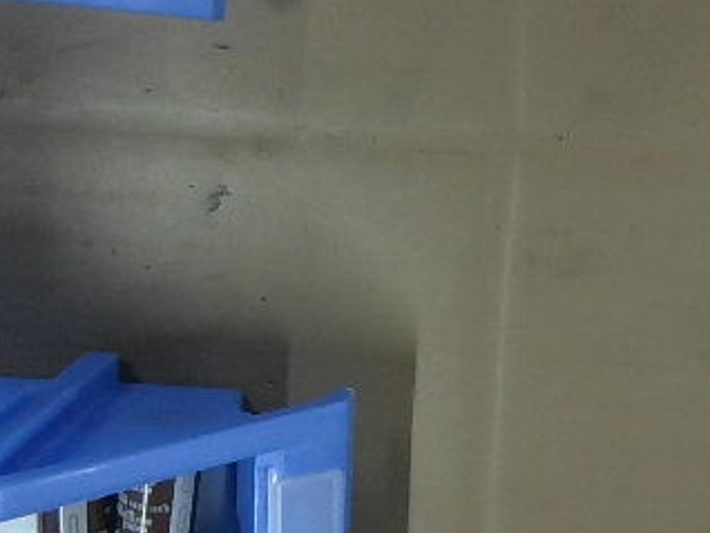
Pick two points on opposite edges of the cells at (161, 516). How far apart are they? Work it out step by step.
True span ≈ 2.7 cm
Edges: (119, 516), (190, 516)
Span in pixels = 190 - 119 = 71 px
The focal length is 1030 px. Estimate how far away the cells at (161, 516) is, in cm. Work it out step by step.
Distance from the camera = focal length * true span / span in pixels = 1030 * 2.7 / 71 = 39.2 cm
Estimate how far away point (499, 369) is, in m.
0.44
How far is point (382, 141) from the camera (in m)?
0.42
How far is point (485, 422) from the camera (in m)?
0.45
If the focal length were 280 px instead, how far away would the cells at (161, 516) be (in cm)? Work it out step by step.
Distance from the camera = focal length * true span / span in pixels = 280 * 2.7 / 71 = 10.6 cm
